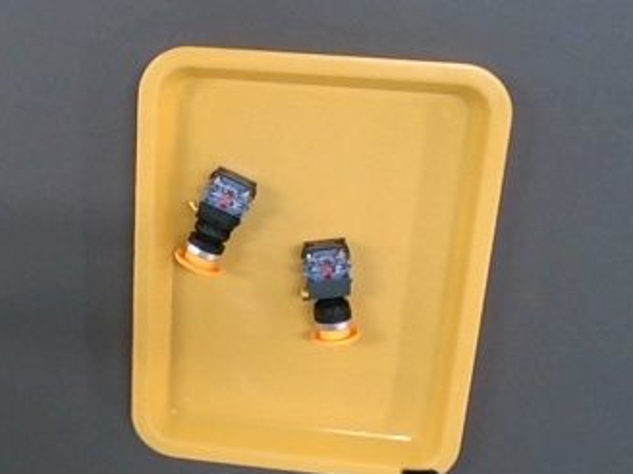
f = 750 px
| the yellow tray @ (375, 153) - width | 265 mm |
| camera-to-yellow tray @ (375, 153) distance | 564 mm |
